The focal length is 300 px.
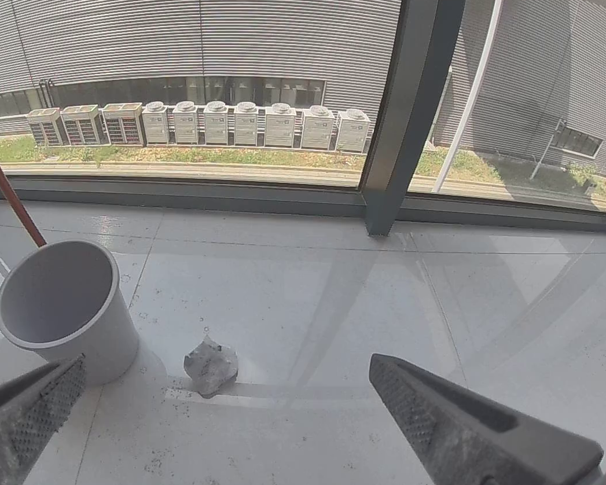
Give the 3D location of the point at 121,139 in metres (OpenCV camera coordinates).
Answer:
(-0.561, -0.326, 0.797)

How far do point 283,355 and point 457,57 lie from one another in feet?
3.012

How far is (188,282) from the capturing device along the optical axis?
72.2 centimetres

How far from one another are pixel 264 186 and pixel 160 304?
498 mm

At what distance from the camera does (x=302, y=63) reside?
720mm

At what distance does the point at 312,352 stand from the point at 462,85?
0.854m

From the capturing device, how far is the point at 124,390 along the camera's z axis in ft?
1.663

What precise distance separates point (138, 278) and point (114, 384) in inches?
11.18

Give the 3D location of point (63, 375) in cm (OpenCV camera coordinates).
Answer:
(-6.6, 4.1, 6.5)

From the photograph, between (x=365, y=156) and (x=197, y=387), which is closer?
(x=197, y=387)

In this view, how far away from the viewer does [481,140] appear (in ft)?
3.123

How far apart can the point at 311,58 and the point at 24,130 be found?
0.988m

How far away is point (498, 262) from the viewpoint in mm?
967

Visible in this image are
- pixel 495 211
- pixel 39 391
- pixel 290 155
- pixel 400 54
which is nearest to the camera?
pixel 39 391

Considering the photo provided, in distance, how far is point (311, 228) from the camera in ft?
3.079

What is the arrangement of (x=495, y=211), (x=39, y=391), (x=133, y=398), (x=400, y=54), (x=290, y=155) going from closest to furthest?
(x=39, y=391) < (x=133, y=398) < (x=400, y=54) < (x=290, y=155) < (x=495, y=211)

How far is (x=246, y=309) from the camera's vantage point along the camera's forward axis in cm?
70.3

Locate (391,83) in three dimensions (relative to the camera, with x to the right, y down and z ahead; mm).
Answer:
(255, -417, 754)

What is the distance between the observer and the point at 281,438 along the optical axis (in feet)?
1.713

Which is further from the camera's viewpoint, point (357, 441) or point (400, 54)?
point (400, 54)

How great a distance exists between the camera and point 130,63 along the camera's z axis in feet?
2.114

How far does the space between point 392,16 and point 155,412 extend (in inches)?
41.42

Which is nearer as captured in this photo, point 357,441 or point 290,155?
point 357,441
